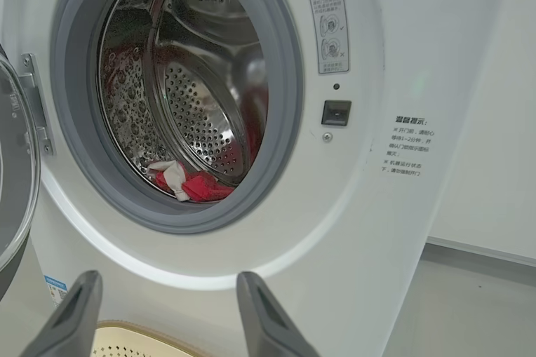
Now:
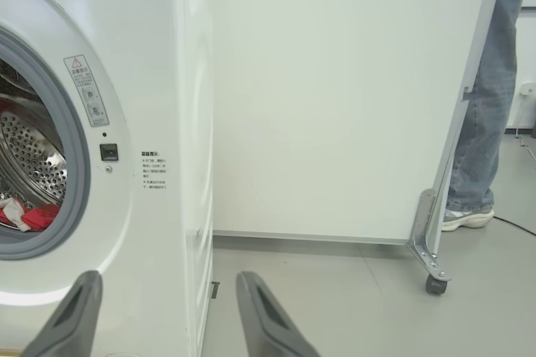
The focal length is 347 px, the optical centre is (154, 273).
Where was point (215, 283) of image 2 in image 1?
hidden
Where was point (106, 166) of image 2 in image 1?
[324, 132]
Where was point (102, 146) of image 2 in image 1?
[328, 104]
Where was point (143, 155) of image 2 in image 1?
[398, 121]
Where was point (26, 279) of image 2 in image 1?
[177, 257]
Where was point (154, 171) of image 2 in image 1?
[409, 148]
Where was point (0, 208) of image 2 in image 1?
[160, 171]
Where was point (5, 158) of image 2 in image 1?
[162, 115]
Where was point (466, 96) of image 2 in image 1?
out of view
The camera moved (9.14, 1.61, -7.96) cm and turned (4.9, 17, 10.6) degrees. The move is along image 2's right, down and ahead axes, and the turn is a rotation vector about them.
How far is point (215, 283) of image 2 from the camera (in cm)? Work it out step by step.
Same point in image 1: hidden, so can't triangulate
Depth by eye ≈ 97.7 cm
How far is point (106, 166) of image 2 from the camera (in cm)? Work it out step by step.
Same point in image 1: (324, 132)
Lens distortion: small
Without the rotation = (324, 132) rotated by (-4.9, -17, -10.6) degrees = (185, 159)
Parallax in x = 185 − 106 = 79 px
Pixels from centre = 185 − 154 = 31 px
Depth = (focal length × move right − pixels from centre × move ahead) / parallax = (347 × 9.14 − 31 × (-7.96)) / 79 = (3171.58 − (-246.76)) / 79 = 3418.34 / 79 = 43.3 cm
